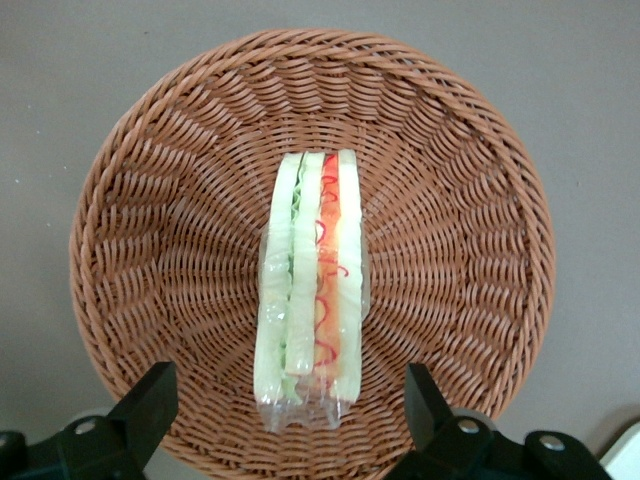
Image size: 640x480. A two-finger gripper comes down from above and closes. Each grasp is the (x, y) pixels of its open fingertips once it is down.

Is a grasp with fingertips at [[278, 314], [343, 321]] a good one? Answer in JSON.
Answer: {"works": false, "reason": "too_narrow"}

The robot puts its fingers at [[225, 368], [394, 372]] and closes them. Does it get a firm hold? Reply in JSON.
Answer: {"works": true}

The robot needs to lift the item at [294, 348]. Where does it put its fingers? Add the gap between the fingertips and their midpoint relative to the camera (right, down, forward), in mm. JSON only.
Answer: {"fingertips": [[237, 307], [380, 322]], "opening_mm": 71, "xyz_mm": [-7, 34, 191]}

